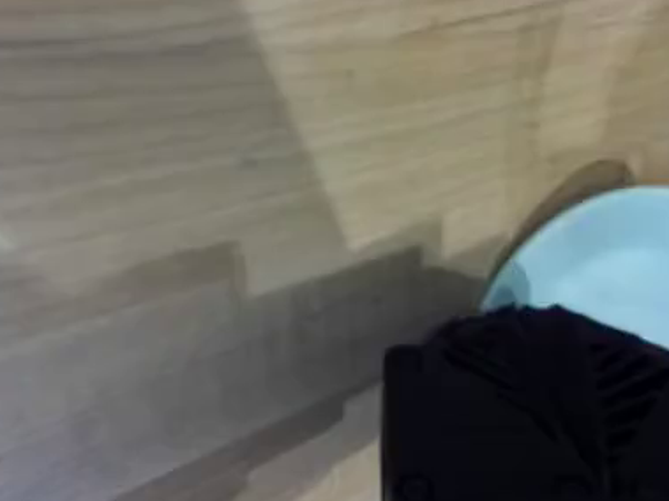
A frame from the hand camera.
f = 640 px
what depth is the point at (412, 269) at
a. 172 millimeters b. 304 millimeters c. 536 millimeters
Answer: a.
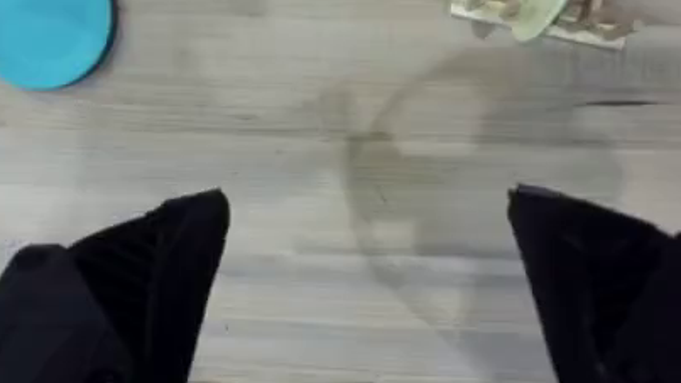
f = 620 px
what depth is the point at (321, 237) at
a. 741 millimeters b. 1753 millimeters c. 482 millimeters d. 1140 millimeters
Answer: c.
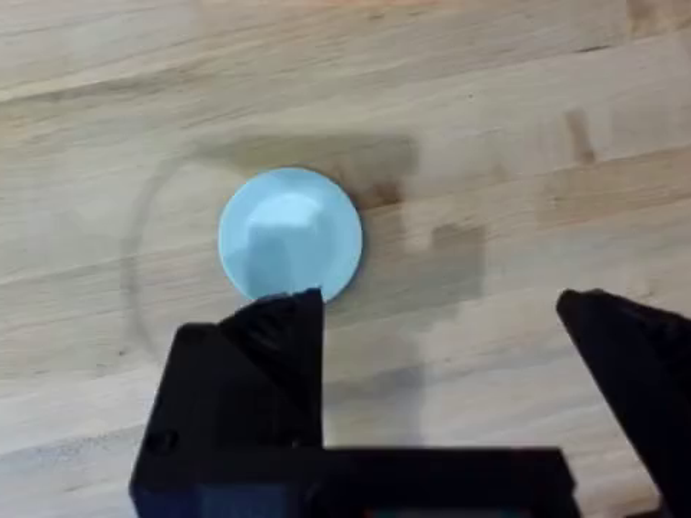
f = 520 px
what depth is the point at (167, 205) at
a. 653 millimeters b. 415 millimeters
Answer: b.
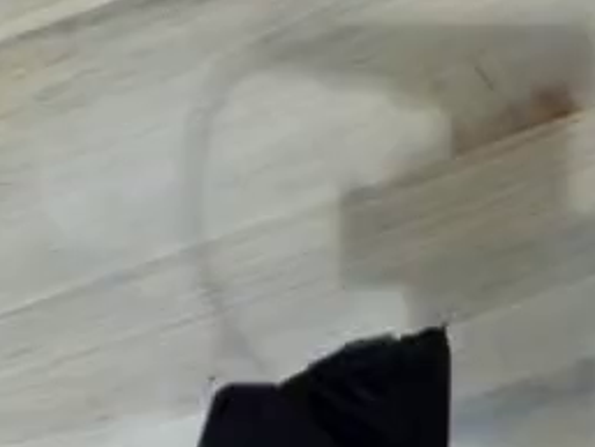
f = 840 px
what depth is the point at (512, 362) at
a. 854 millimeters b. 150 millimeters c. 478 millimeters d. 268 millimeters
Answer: c.
